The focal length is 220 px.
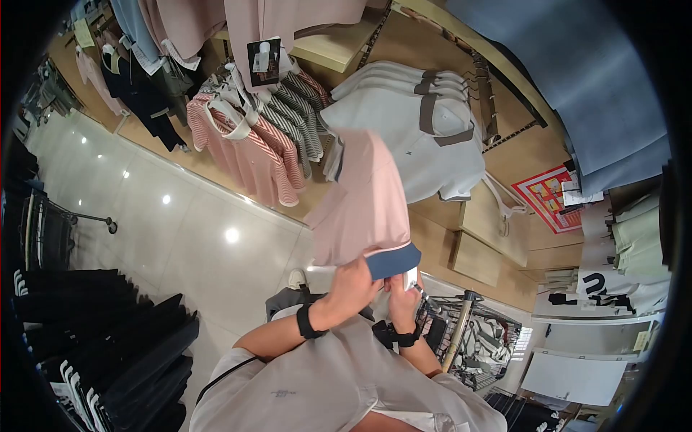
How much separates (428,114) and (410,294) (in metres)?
0.435

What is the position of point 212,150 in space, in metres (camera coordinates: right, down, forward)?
(-0.554, -0.285, 0.818)

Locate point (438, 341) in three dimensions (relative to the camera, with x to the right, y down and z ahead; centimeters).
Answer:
(40.6, 52.0, 74.6)

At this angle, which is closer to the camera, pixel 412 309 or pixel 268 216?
pixel 412 309

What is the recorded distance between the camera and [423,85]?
475 millimetres

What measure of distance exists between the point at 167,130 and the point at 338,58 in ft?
3.327

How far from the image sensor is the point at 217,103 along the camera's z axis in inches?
19.11

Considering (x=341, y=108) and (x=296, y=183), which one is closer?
(x=341, y=108)

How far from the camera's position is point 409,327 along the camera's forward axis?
1.208 ft

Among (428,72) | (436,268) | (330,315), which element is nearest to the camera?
(330,315)

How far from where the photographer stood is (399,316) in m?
0.356

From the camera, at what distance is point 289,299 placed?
2.005ft

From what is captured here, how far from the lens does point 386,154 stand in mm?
343

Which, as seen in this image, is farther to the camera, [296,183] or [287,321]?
[296,183]

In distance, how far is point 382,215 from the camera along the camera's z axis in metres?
0.356

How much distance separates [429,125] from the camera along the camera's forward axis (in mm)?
523

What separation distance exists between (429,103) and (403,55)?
0.671ft

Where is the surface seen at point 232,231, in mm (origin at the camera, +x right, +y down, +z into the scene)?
(-683, 96, 1288)

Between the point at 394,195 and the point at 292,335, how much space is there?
0.963ft

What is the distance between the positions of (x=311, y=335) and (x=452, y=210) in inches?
60.79

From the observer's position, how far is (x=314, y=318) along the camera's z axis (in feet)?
1.119

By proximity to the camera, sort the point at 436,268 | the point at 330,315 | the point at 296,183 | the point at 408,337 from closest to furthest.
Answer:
the point at 330,315, the point at 408,337, the point at 296,183, the point at 436,268

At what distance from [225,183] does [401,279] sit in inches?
49.05
